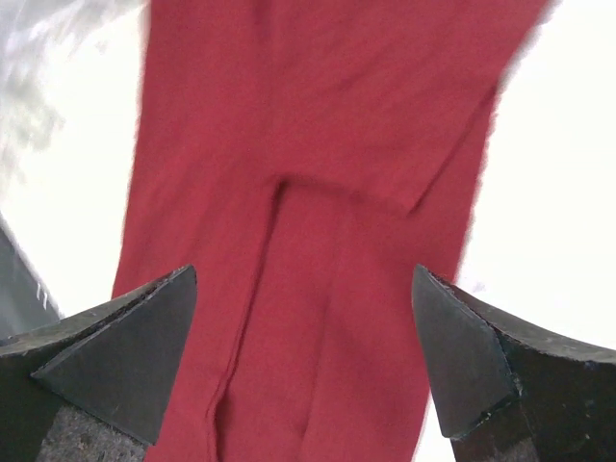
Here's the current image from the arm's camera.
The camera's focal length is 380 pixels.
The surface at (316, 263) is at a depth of 268 millimetres.
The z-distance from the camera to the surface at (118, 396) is 92 millimetres.
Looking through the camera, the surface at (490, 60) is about 215 millimetres away.
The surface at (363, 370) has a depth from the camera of 268 millimetres.
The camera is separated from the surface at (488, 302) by 245 millimetres.
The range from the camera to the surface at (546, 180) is 225 millimetres.
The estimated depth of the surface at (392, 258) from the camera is 253 millimetres.
